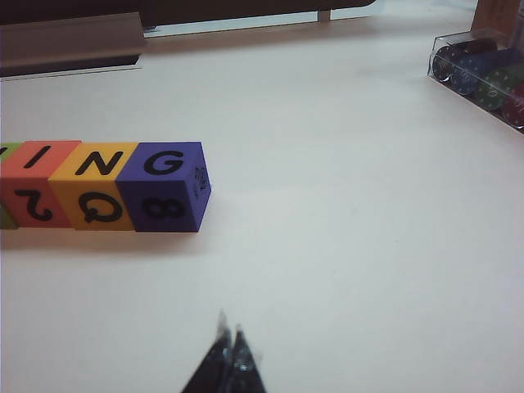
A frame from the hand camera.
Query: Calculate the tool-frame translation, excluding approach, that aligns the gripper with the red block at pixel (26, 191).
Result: Left by 0.187 m / down by 0.072 m.
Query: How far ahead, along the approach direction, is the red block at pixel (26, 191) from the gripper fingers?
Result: 0.190 m.
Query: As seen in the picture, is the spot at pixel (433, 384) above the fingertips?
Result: No.
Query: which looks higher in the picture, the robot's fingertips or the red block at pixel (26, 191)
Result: The red block at pixel (26, 191).
